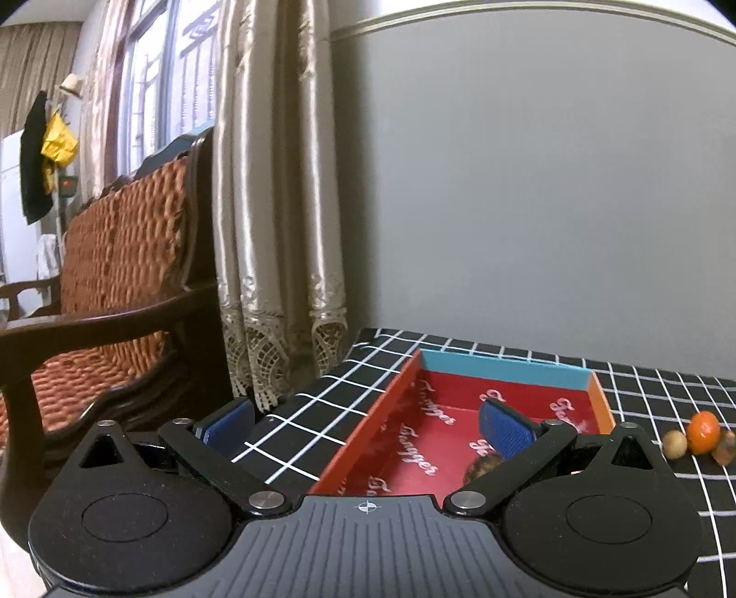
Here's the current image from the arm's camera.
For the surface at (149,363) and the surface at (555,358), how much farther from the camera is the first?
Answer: About 23.3 centimeters
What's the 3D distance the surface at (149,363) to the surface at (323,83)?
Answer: About 64.3 centimeters
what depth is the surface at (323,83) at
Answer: About 44.7 centimeters
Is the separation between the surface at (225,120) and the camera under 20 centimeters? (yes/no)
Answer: No
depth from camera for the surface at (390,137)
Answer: About 49.4 centimeters
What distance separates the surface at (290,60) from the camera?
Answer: About 44.5 centimeters
